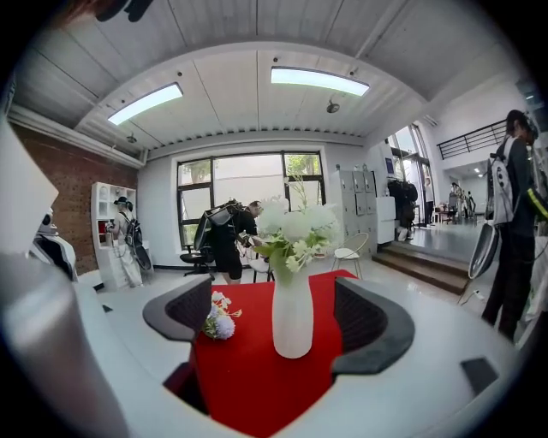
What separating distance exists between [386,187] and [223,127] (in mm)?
3836

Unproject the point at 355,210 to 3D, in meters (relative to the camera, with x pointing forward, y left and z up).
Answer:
(2.310, -1.678, 0.086)

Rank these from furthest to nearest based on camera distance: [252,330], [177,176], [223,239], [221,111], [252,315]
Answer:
[177,176], [221,111], [223,239], [252,315], [252,330]

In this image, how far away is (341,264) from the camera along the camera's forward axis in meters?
2.215

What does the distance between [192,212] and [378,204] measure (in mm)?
4280

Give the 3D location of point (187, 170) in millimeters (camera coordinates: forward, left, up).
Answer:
(2863, 2119, 1132)

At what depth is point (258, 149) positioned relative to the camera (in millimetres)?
2807

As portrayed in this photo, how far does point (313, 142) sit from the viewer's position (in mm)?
2733

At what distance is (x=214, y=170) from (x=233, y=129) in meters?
1.060

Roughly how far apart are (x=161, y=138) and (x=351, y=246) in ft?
15.144

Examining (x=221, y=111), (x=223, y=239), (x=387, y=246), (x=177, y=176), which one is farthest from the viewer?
(x=177, y=176)

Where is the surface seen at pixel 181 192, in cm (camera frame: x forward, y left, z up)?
(284.3, 224.0, 58.0)

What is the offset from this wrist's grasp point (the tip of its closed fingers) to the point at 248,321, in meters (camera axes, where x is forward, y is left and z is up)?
(0.228, 0.064, -0.279)

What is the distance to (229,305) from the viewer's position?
16.16 inches

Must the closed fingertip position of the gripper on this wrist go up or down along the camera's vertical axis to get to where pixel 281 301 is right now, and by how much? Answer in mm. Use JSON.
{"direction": "down", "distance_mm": 92}

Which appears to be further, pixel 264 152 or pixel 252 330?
pixel 264 152

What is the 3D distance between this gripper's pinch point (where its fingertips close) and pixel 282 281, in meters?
0.112

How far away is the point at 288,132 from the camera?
8.471 feet

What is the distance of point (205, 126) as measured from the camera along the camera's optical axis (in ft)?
6.844

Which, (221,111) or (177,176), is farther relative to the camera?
(177,176)

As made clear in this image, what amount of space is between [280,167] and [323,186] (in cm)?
114.7

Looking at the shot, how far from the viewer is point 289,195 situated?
301.4 cm

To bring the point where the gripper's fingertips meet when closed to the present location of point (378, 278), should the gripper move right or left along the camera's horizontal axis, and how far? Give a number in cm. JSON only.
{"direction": "right", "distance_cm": 173.1}

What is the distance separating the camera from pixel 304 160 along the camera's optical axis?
120.79 inches

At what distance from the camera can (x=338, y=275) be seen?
0.558 meters

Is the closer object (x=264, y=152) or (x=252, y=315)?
(x=252, y=315)

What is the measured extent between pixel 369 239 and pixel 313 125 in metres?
2.727
